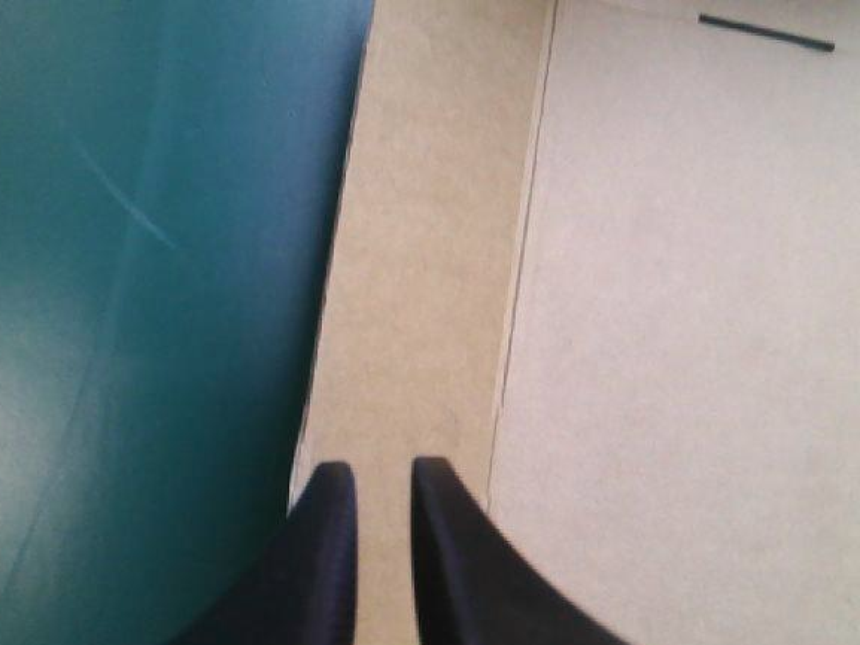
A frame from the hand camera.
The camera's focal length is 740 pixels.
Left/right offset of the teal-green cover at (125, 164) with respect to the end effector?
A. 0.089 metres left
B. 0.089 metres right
A. 0.089 metres left
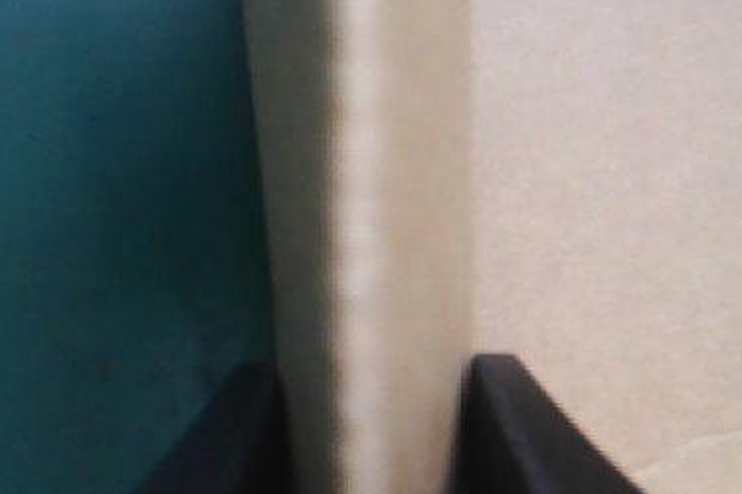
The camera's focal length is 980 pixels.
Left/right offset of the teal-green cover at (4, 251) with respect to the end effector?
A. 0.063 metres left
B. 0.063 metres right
A. 0.063 metres left
